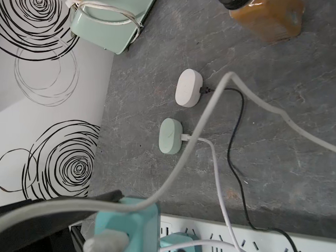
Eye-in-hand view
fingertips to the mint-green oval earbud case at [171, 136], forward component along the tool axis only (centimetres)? Approximately 28.0cm.
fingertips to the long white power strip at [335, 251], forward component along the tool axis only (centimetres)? Approximately 5.7cm.
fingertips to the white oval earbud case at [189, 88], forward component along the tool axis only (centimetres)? Approximately 30.8cm.
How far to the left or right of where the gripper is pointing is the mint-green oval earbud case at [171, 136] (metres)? Should be 0.060m to the right.
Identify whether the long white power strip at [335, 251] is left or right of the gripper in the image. Right, that's it.
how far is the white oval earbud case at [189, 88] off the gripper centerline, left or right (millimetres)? Around 89mm to the right.
